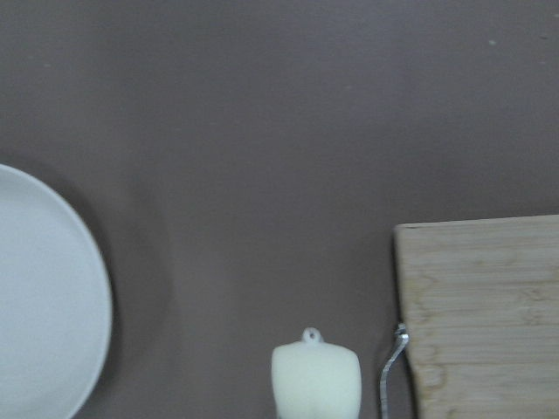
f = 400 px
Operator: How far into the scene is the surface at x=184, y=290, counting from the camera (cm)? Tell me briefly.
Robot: 28.2 centimeters from the camera.
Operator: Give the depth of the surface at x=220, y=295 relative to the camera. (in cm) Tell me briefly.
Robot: 27.9 centimeters from the camera.
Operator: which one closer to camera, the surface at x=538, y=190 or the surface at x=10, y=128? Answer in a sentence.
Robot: The surface at x=538, y=190 is closer to the camera.
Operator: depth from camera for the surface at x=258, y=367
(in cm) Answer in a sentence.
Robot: The depth is 27.7 centimeters.
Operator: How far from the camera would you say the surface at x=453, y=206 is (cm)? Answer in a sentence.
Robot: It's roughly 26.0 centimeters from the lens.
